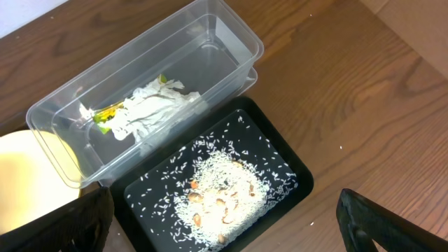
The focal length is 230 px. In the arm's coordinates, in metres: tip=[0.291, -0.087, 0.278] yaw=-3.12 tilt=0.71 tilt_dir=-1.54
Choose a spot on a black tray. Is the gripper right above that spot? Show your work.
Black tray: at (260, 136)
Going straight down, the gripper lands at: (222, 195)
Error right in the picture: about 0.066 m
Error up in the picture: about 0.100 m
Picture right, in the arm's axes = (cos(yaw), sin(yaw)) = (cos(-3.12), sin(-3.12)) = (-1.000, -0.022)
Picture up, in the arm's axes = (-sin(yaw), cos(yaw)) = (0.022, -1.000)
Move = error right * picture right + error up * picture up = 0.066 * (-1.000, -0.022) + 0.100 * (0.022, -1.000) = (-0.064, -0.101) m
New position = tip + move = (0.291, -0.087) + (-0.064, -0.101) = (0.227, -0.188) m
Distance to move = sqrt((-0.064)^2 + (-0.101)^2) = 0.120 m
Lined up (within 0.02 m)? 0.120 >= 0.02, so no
